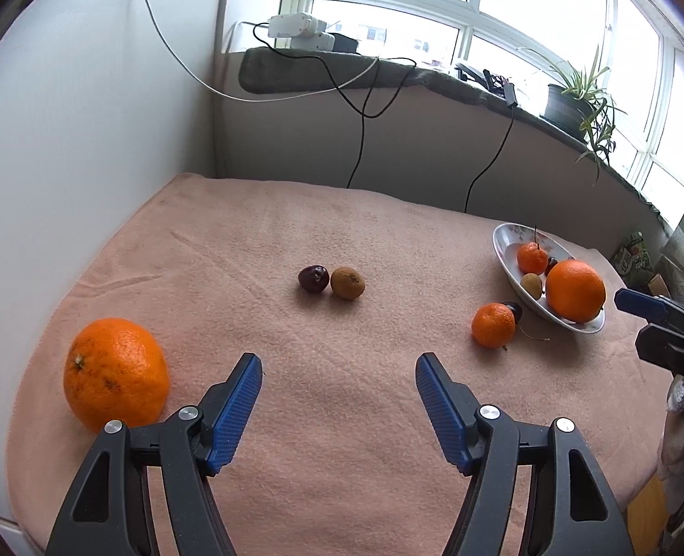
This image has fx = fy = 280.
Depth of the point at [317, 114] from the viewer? 409 mm
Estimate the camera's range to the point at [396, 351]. 193 mm
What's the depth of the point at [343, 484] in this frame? 119 mm
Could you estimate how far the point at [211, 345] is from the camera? 171 mm
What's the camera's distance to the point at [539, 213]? 519 mm
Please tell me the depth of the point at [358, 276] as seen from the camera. 218 mm
